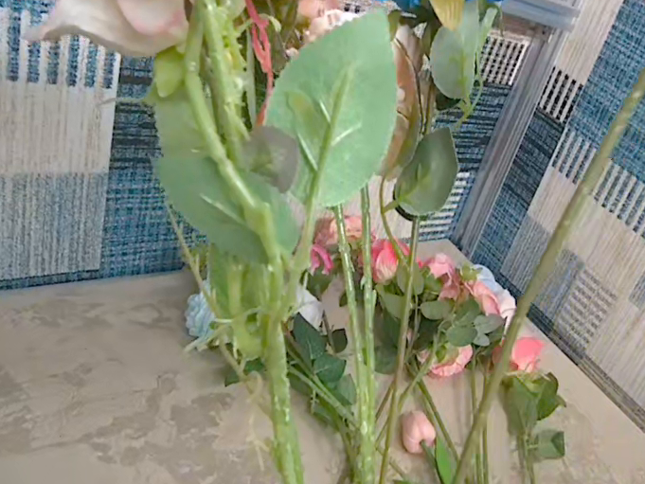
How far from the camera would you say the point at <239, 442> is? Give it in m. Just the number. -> 0.609
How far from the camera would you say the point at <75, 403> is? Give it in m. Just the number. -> 0.610
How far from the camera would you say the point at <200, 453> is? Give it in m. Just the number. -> 0.594
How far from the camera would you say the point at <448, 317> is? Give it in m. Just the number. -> 0.744
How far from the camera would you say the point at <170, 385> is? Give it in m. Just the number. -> 0.649
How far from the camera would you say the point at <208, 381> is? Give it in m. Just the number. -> 0.662
